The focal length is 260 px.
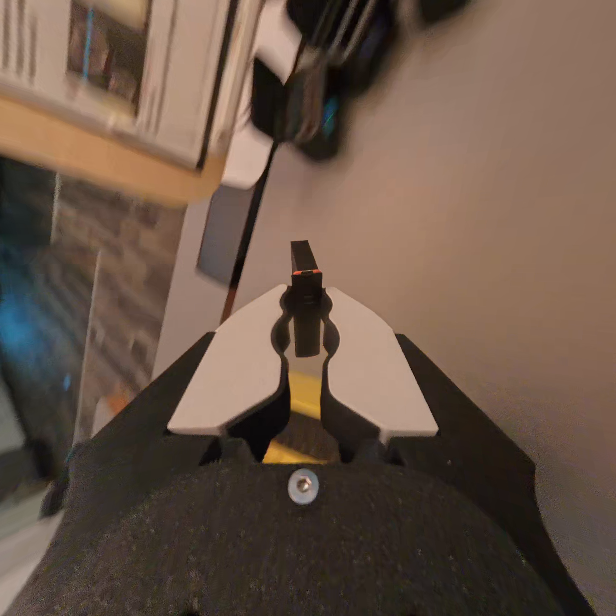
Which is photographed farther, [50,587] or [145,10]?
[145,10]

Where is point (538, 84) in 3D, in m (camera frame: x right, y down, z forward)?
(0.187, -0.182, 0.210)

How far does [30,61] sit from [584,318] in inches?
18.53

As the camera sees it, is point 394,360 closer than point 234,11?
Yes

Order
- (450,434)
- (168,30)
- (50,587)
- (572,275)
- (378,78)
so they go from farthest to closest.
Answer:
(378,78)
(168,30)
(572,275)
(450,434)
(50,587)

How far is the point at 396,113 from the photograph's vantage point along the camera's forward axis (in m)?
0.271

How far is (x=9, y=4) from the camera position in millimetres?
184

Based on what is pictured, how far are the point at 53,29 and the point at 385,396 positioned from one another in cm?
34.4

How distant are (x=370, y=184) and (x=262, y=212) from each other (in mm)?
161

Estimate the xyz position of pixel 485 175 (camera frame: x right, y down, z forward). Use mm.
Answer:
(160, -119, 232)

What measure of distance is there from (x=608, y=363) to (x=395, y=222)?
205 mm

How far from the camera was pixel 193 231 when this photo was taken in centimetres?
46.5

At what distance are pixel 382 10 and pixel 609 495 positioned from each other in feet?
1.478

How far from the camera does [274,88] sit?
28.5 cm

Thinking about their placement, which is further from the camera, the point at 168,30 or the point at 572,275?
the point at 168,30

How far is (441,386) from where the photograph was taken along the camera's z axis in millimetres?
75

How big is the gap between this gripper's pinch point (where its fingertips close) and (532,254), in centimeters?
20.6

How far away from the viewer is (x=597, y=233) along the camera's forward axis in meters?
0.196

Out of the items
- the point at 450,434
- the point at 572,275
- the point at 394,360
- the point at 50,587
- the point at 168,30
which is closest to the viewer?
the point at 50,587

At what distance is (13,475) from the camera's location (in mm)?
2915

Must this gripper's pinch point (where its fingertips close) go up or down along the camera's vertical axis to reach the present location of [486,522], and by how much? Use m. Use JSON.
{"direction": "down", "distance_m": 0.047}

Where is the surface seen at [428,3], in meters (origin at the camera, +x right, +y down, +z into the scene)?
(0.108, -0.272, 0.231)

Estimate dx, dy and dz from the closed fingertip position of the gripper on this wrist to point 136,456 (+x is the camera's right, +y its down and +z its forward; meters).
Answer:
(-0.036, 0.042, -0.087)

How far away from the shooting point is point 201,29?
23.3cm

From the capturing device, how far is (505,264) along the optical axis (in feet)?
0.743

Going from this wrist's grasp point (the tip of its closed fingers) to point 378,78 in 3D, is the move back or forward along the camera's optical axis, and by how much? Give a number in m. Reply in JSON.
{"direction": "forward", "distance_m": 0.136}

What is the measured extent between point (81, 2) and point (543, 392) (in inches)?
18.91
